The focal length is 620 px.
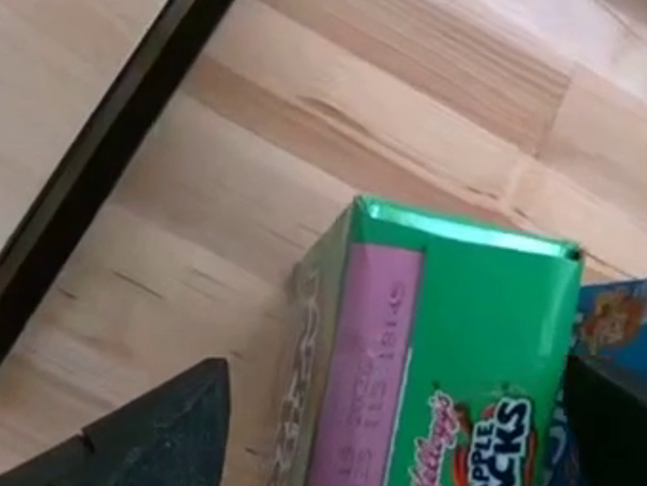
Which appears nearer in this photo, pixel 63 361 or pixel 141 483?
pixel 141 483

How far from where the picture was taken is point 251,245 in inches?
8.62

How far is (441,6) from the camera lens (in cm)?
23.9

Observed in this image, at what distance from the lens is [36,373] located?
0.672 ft

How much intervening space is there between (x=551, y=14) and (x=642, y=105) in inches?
2.07

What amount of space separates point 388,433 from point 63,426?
0.151 m

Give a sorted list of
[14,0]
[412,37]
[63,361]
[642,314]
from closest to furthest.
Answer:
[642,314] < [14,0] < [63,361] < [412,37]

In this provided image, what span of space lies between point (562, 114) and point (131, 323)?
0.180m

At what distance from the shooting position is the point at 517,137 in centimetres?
23.8

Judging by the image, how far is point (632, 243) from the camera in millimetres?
239

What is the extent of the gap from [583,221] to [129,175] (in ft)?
0.560

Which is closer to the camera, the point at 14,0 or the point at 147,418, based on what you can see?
the point at 147,418

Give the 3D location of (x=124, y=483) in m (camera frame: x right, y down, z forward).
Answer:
(-0.021, 0.025, 0.064)

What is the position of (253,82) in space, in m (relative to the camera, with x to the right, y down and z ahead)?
(-0.025, -0.058, 0.226)

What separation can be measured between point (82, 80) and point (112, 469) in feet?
0.441

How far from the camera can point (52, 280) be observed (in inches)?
8.20

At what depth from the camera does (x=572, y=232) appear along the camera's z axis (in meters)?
0.236

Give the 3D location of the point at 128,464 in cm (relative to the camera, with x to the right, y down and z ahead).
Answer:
(-2.1, 2.4, 6.6)

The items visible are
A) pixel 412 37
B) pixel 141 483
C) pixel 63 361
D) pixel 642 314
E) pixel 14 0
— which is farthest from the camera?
pixel 412 37

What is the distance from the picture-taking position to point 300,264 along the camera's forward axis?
20.3cm

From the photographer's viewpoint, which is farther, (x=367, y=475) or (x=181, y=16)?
(x=181, y=16)

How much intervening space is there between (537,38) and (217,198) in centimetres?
14.1

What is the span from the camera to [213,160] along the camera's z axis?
0.221 meters
